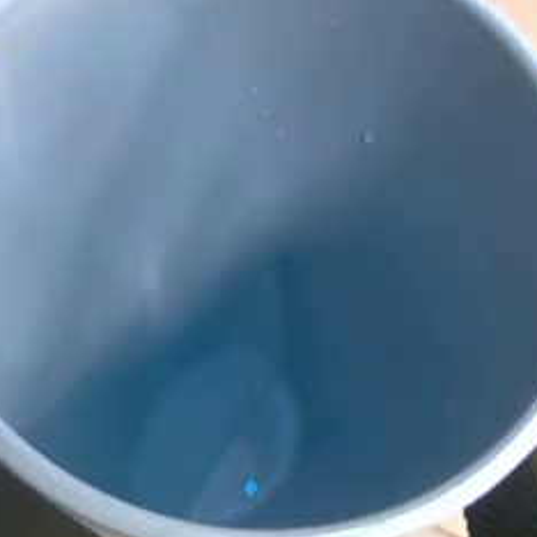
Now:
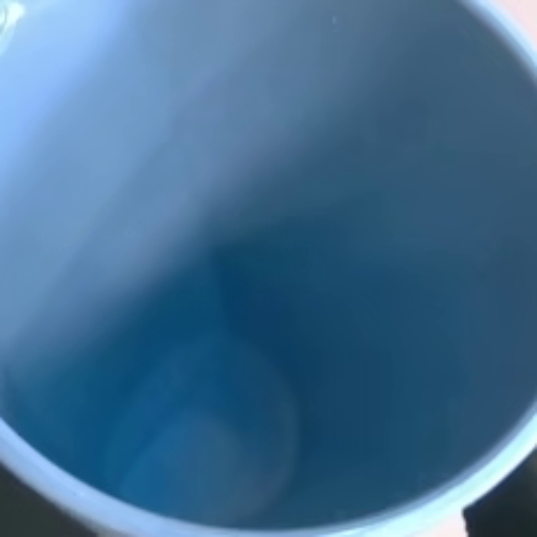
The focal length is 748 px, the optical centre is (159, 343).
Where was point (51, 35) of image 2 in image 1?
moved
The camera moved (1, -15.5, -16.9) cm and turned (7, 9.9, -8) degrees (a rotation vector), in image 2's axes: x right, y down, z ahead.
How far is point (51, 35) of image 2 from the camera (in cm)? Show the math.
Same point in image 1: it moved, so can't triangulate
Estimated depth ~ 9.5 cm
